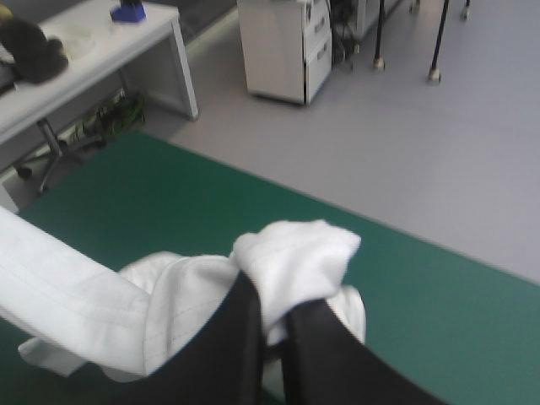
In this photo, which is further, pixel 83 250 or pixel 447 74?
pixel 447 74

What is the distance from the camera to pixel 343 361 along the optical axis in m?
0.072

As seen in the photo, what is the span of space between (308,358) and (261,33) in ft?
8.188

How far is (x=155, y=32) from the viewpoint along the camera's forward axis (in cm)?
210.6

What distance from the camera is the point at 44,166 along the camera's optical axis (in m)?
2.406

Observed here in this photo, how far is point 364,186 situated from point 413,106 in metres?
0.807

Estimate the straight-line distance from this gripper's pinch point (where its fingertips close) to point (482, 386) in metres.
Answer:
0.578

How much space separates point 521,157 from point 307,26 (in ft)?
4.330

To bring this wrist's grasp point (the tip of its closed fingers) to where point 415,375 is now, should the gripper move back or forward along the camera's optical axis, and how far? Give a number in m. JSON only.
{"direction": "forward", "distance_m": 0.456}

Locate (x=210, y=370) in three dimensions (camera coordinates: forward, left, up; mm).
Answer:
(68, 9, -30)

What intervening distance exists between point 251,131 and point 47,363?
6.603ft

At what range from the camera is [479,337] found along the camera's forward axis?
614 mm

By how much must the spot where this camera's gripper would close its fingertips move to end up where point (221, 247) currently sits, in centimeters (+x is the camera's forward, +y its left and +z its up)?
(64.2, 8.9, -8.6)

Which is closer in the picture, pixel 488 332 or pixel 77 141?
pixel 488 332

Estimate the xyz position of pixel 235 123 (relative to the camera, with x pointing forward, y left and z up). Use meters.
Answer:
(2.584, 0.207, 0.369)

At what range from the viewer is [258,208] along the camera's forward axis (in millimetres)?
832

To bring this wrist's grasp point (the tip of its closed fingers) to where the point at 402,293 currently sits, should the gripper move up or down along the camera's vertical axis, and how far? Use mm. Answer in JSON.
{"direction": "down", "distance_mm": 145}

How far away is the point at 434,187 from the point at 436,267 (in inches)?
57.58

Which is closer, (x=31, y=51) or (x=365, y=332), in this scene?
(x=365, y=332)

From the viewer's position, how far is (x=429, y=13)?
348.6 centimetres

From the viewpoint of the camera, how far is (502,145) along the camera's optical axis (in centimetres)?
225.7

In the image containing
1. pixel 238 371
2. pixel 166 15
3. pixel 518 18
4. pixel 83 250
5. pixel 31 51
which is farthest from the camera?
pixel 518 18

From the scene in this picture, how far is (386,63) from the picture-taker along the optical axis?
9.857 ft

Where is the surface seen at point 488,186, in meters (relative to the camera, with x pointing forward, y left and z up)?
(2.042, -1.068, -0.015)

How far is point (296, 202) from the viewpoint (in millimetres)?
840

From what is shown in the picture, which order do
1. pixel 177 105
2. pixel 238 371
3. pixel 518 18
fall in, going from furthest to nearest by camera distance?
pixel 518 18, pixel 177 105, pixel 238 371

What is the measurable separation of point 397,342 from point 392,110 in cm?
215.9
